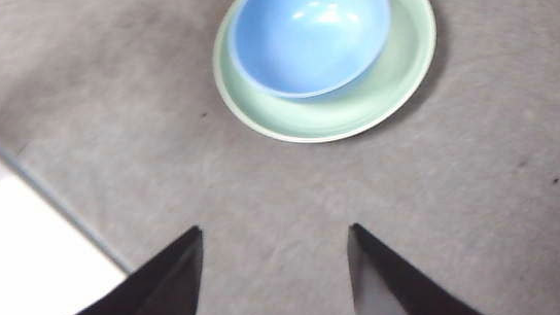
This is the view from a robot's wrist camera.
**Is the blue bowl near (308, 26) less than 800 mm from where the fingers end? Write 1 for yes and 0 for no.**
1

